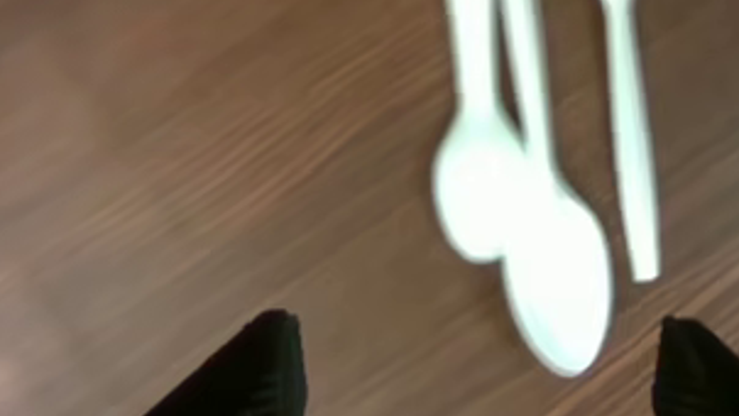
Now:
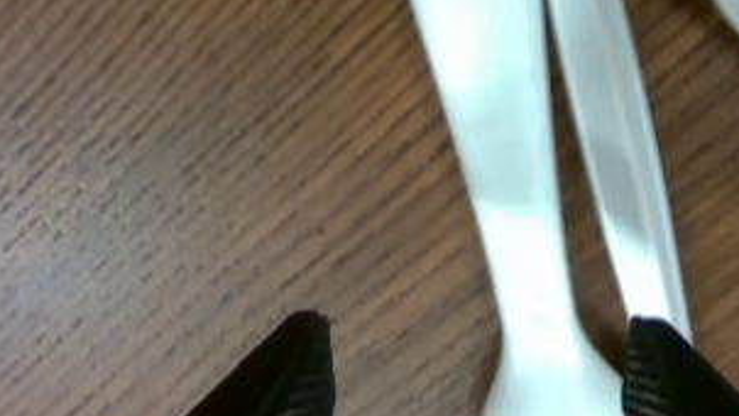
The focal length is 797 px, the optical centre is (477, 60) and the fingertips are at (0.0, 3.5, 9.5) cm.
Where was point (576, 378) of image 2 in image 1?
[494, 120]
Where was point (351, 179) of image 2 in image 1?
[397, 19]
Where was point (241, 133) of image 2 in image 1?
out of view
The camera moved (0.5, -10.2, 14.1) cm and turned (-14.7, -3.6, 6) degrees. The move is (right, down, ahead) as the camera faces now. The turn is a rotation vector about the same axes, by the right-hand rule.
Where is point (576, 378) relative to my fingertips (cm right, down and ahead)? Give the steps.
Same point in image 1: (494, 120)
Lens distortion: small
Without the rotation = (494, 120) rotated by (14.7, 3.6, -6) degrees = (540, -91)
Parallax in y = -91 - 378 = -469 px
Pixels from centre = -91 - 60 = -151 px
Depth = (focal length * move down - pixels from centre * move ahead) / parallax = (797 * (-10.2) - (-151) * 14.1) / (-469) = (-8129.4 - (-2129.1)) / (-469) = -6000.3 / (-469) = 12.8 cm
Right of the camera = (x - centre x) * depth / focal length = (576 - 477) * 12.8 / 797 = 1.6 cm
Down from the camera = (y - centre y) * depth / focal length = (378 - 60) * 12.8 / 797 = 5.1 cm
Offset = (right, down, depth) - fingertips = (1.6, 5.1, 12.8) - (0.0, 3.5, 9.5) = (1.6, 1.6, 3.3) cm
Between the fingers? no
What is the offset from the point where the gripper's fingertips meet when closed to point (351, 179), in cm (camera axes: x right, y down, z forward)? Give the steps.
Same point in image 1: (397, 19)
Lens distortion: small
Without the rotation = (397, 19) rotated by (14.7, 3.6, -6) degrees = (430, -186)
Parallax in y = -186 - 179 = -365 px
Pixels from centre = -186 - 60 = -246 px
Depth = (focal length * move down - pixels from centre * move ahead) / parallax = (797 * (-10.2) - (-246) * 14.1) / (-365) = (-8129.4 - (-3468.6)) / (-365) = -4660.8 / (-365) = 12.8 cm
Right of the camera = (x - centre x) * depth / focal length = (351 - 477) * 12.8 / 797 = -2.0 cm
Down from the camera = (y - centre y) * depth / focal length = (179 - 60) * 12.8 / 797 = 1.9 cm
Offset = (right, down, depth) - fingertips = (-2.0, 1.9, 12.8) - (0.0, 3.5, 9.5) = (-2.0, -1.6, 3.3) cm
Between the fingers? no
